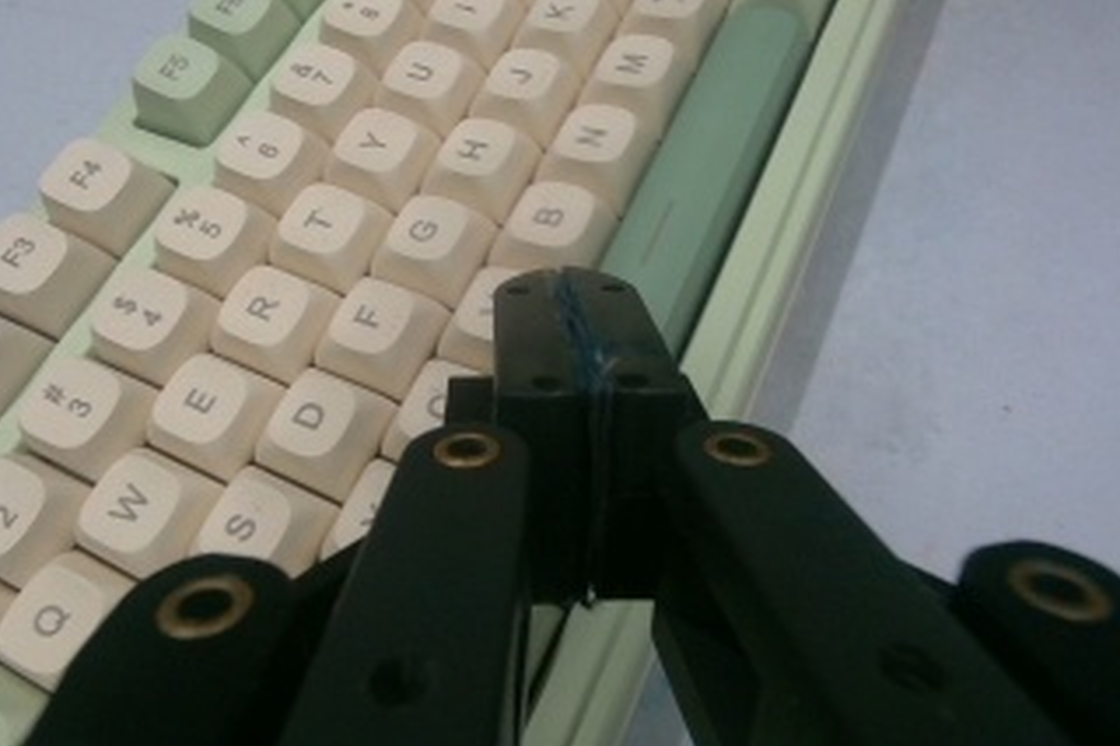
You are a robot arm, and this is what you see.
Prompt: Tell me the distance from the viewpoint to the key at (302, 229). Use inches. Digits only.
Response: 5.2

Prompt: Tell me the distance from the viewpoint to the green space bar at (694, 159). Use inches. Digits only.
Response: 5.1

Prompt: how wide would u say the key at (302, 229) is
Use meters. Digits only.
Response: 0.017

